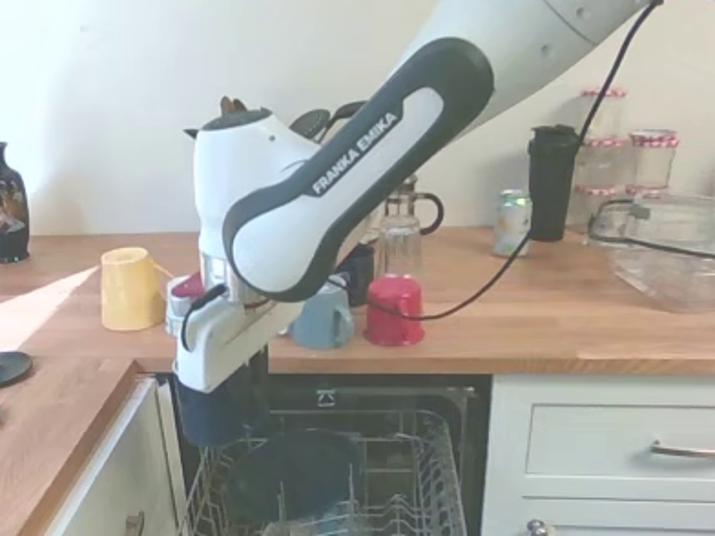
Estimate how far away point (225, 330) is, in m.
0.730
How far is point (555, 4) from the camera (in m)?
0.496
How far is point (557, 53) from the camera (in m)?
0.502
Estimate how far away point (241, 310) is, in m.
0.741
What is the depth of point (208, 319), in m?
0.706
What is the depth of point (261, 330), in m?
0.786
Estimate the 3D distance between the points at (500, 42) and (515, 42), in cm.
1.0
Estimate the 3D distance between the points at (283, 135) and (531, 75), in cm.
22.8
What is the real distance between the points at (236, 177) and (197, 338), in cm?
15.9
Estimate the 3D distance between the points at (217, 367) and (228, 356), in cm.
1.9
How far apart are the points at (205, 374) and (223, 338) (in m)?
0.042
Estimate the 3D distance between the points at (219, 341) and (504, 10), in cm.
38.7
